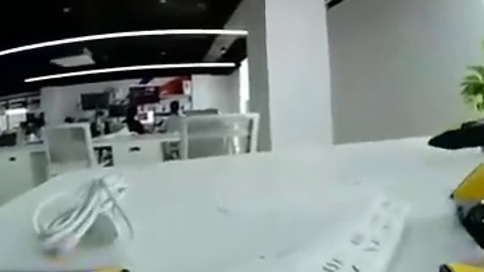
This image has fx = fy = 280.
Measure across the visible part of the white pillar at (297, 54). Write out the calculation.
True size ~ 81.9 cm
Opposite edges: (248, 58), (327, 53)
Apparent size = sqrt((327 - 248)**2 + (58 - 53)**2) = 79 px
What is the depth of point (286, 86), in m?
2.662
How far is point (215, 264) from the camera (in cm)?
22.9
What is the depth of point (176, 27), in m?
4.156
